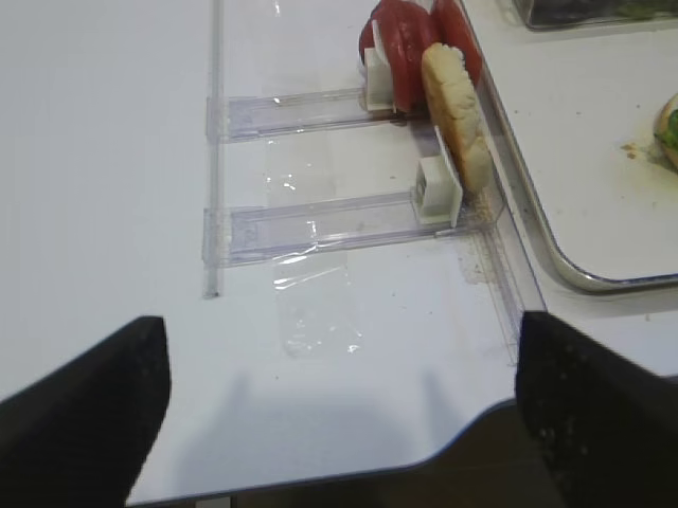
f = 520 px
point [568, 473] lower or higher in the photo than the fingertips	lower
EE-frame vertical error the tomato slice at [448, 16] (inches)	up 3
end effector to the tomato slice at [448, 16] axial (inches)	10
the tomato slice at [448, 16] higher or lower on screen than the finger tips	higher
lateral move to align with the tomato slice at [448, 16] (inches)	right 3
